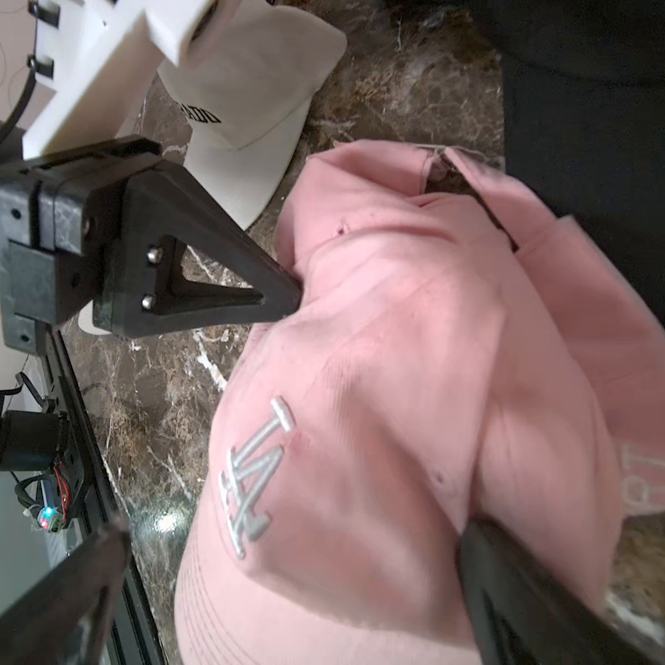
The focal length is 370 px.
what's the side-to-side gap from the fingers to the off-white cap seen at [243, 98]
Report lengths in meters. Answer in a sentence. The arm's lateral step to align the jaws with the off-white cap seen at [243, 98] is 0.040 meters to the left.
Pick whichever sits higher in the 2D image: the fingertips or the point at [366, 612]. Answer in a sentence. In the 2D image, the fingertips appear higher than the point at [366, 612].
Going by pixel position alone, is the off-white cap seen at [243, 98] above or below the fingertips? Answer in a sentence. In the image, the off-white cap seen at [243, 98] is above the fingertips.
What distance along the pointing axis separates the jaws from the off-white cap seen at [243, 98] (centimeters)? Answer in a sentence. The forward distance from the fingertips along the gripper's pointing direction to the off-white cap seen at [243, 98] is 24.4 centimeters.
